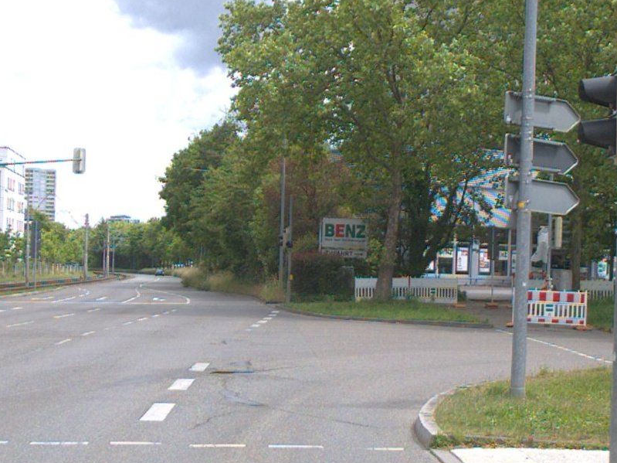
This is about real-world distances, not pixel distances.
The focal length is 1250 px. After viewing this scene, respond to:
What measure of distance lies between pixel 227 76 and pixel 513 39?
1007cm

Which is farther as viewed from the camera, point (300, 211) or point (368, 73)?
point (300, 211)

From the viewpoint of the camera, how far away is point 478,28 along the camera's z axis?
1773 inches

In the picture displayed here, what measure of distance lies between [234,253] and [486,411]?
67.4 meters

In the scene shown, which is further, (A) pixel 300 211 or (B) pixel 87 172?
(A) pixel 300 211

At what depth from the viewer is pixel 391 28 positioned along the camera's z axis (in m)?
43.4

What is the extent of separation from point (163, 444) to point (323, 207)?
4846cm

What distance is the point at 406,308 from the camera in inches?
1740

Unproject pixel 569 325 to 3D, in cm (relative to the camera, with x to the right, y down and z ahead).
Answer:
(788, 269, 3765)

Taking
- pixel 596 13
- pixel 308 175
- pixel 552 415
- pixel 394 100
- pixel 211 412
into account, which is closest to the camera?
pixel 552 415

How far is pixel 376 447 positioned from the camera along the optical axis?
433 inches

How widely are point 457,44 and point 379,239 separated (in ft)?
44.1

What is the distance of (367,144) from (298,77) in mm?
4910

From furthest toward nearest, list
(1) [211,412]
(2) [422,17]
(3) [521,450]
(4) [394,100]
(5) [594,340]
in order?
(4) [394,100] > (2) [422,17] > (5) [594,340] > (1) [211,412] > (3) [521,450]

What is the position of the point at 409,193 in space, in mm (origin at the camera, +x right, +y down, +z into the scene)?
(4310, -1518, 53299)

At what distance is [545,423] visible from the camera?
11814mm

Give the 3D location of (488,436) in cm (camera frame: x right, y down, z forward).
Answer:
(160, 173, 1105)

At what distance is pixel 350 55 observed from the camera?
49.5 m

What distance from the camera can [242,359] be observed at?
21.0 m

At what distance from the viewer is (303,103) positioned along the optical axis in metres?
45.1

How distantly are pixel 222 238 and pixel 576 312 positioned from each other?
36.8m

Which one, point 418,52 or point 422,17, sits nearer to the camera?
point 418,52

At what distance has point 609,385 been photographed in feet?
51.9
